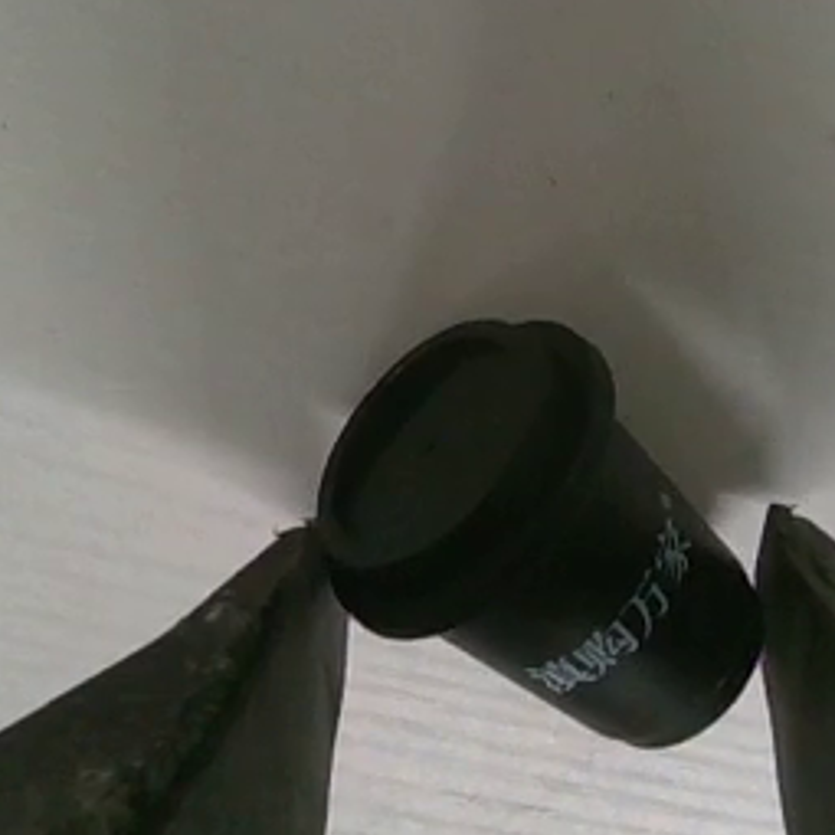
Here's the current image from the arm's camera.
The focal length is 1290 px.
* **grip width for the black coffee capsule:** 3.0 centimetres
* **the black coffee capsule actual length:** 4.9 centimetres
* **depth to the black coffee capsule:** 12.2 centimetres
